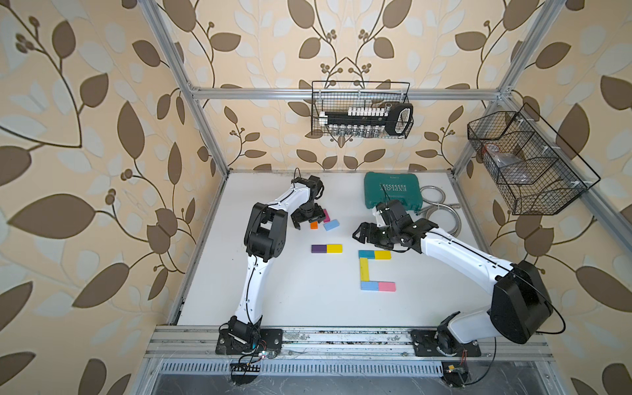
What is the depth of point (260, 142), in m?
1.136
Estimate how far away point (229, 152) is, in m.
1.193
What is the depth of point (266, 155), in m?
1.201
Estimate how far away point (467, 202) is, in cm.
116.5
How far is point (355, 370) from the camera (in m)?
0.703
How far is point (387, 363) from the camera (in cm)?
71.3
